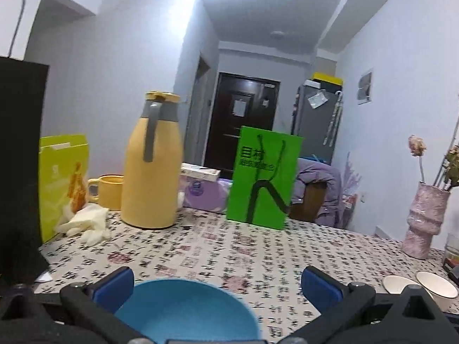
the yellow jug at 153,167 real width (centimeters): 13.4
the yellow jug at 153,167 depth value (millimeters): 561
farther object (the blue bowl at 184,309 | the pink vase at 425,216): pink vase
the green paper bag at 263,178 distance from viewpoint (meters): 0.733
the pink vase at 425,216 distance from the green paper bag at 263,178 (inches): 21.6
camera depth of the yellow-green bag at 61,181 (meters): 0.472
